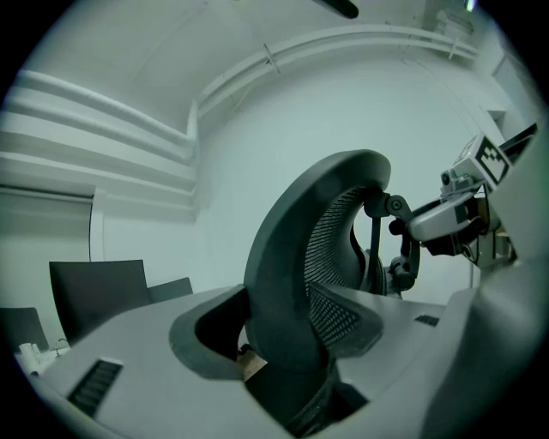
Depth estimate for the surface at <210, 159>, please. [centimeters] 142.9
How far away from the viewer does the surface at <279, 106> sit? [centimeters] 118.4
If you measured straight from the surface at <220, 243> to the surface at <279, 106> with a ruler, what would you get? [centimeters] 162.3
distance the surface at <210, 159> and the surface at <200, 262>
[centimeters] 124.4
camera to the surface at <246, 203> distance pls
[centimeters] 119.8
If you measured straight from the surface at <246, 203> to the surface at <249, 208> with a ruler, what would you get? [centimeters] 5.9
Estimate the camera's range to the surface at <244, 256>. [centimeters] 115.0
